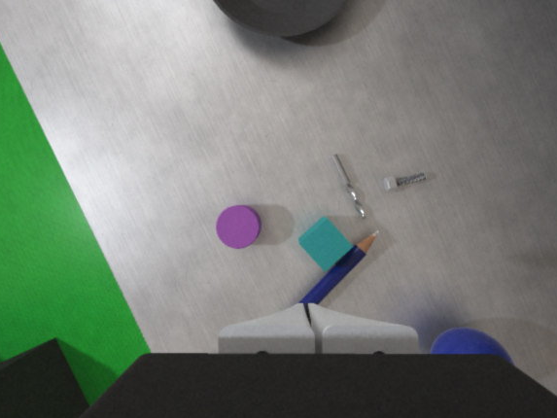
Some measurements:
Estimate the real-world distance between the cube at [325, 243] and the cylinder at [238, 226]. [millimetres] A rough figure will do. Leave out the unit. 80
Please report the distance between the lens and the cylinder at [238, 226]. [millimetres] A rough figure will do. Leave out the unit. 269
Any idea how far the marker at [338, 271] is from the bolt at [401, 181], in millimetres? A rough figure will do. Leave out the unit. 105
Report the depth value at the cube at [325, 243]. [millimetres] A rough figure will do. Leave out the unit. 256
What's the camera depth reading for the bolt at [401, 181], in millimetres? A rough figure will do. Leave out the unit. 275
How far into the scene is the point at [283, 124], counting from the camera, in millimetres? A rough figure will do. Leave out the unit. 287
